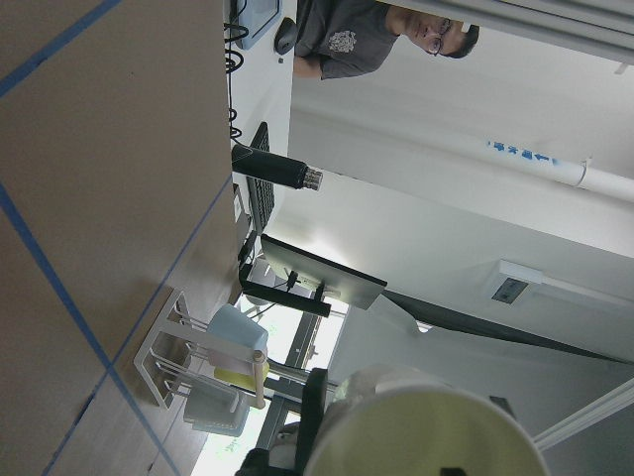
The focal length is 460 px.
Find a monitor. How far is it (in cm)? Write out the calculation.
Pixel: (349, 285)
Edges: (264, 252), (376, 296)
Span in the image = sqrt((376 - 264)^2 + (296 - 252)^2) = 120 px
True span ≈ 31.2 cm
Depth = focal length * true span / span in the image = 460 * 31.2 / 120 = 119.6 cm
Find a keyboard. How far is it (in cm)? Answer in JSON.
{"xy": [259, 193], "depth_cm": 139.6}
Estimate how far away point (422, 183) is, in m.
2.474
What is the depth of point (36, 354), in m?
0.441
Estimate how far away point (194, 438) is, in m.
1.162
